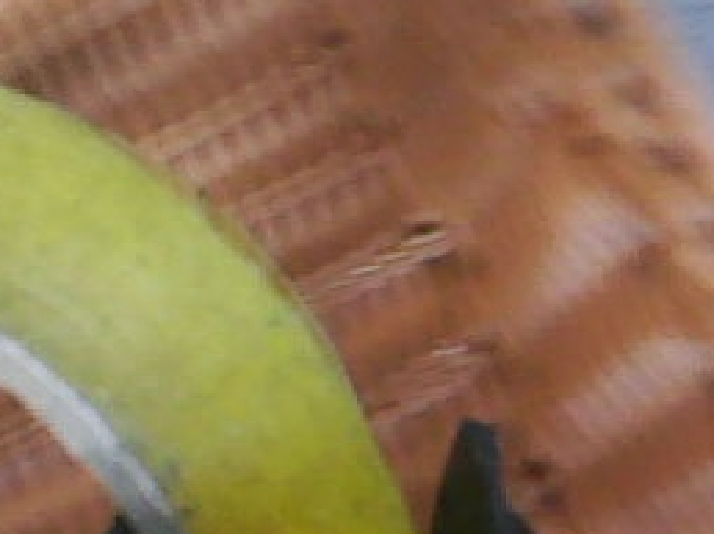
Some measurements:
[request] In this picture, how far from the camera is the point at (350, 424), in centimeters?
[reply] 9.7 cm
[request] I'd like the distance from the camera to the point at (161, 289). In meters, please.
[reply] 0.092 m
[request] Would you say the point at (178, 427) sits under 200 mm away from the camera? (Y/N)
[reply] Y
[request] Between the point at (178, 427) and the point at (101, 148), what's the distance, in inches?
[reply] 0.8 in
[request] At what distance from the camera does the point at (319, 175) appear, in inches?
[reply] 9.5 in
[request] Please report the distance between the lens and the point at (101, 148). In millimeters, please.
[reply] 95 mm
